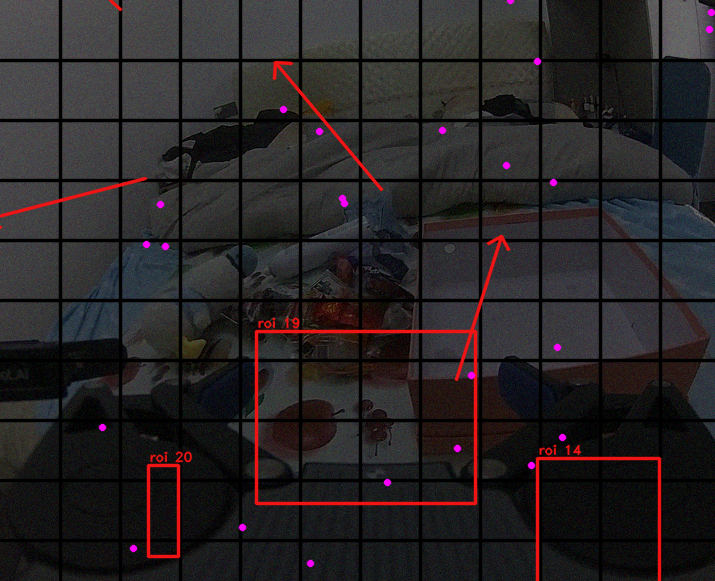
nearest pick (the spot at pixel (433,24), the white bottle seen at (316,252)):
The white bottle seen at (316,252)
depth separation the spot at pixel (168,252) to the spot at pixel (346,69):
2.5 ft
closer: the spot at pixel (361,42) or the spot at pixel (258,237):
The spot at pixel (258,237)
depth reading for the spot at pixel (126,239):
5.5 ft
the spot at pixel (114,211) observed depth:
5.2 ft
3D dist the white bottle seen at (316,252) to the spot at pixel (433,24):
5.6 ft
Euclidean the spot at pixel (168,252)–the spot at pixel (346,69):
4.6 ft
